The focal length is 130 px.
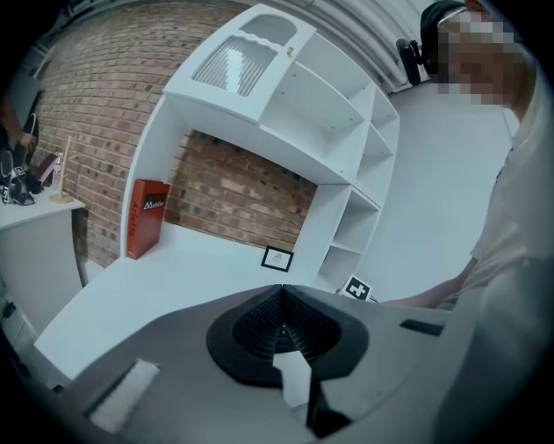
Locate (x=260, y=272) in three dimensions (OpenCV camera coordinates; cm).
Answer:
(-7.8, 23.5, 59.7)

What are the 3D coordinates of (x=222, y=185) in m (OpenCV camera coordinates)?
(-0.268, -0.181, 0.613)

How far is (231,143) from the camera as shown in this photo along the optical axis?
576mm

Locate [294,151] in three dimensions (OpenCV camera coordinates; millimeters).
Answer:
(59, -237, 411)

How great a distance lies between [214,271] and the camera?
0.468 meters

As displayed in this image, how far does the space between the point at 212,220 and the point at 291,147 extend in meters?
0.501

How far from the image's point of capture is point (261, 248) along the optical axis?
0.678 m

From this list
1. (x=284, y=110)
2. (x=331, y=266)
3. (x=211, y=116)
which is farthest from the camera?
(x=331, y=266)

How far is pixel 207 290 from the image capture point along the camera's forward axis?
1.168 ft

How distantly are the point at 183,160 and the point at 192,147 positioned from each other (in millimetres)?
76

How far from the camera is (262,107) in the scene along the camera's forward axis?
297mm

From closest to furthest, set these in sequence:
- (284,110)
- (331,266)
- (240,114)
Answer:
(240,114) < (284,110) < (331,266)

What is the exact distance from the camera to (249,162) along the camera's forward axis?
0.627m

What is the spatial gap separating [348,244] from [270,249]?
454 mm

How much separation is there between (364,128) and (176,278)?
92.4cm

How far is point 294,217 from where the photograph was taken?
0.784m

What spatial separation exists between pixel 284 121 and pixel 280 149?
0.266 meters

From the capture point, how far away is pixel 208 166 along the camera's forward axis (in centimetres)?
57.0

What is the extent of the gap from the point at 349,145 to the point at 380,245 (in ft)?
2.426

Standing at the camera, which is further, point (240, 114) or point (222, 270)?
point (222, 270)

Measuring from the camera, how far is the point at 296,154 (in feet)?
1.390

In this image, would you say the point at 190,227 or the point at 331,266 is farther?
the point at 331,266

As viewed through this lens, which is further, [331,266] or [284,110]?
[331,266]
